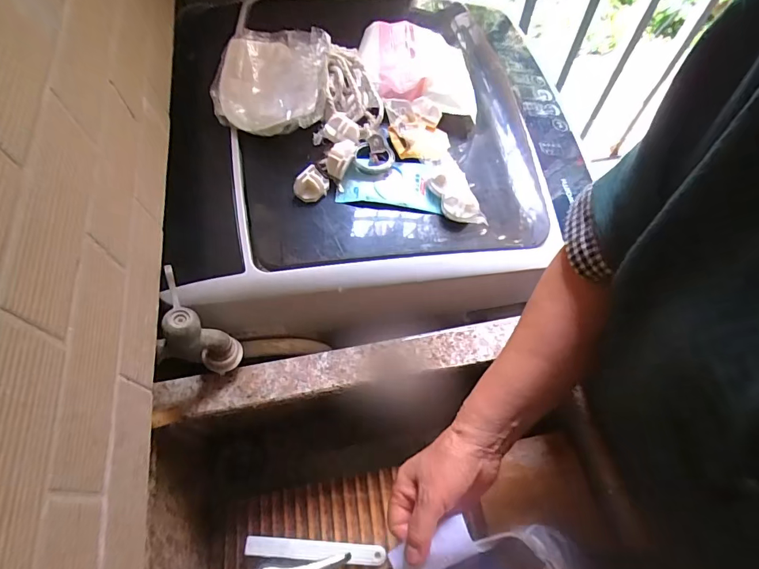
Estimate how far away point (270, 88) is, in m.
0.432
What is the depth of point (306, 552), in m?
0.494
